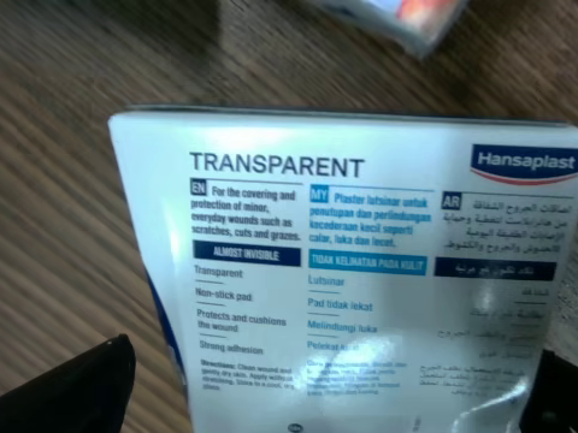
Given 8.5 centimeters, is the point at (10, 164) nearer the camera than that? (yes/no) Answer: no
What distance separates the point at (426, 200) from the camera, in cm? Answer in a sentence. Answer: From the lens, the point at (426, 200) is about 6.1 centimeters away.
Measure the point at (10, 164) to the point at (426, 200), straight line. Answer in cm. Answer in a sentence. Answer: The distance from the point at (10, 164) to the point at (426, 200) is 11.2 centimeters.
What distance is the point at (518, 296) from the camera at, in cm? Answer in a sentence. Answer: The image puts the point at (518, 296) at a depth of 6.4 centimeters.
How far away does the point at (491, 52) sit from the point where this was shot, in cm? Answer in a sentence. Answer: The depth of the point at (491, 52) is 7.2 centimeters.
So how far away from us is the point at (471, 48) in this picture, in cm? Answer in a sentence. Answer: The image puts the point at (471, 48) at a depth of 7.3 centimeters.
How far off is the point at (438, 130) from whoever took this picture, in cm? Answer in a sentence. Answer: Measured from the camera, the point at (438, 130) is 5.8 centimeters away.
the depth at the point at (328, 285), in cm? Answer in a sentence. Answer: Looking through the camera, the point at (328, 285) is about 7.0 centimeters away.
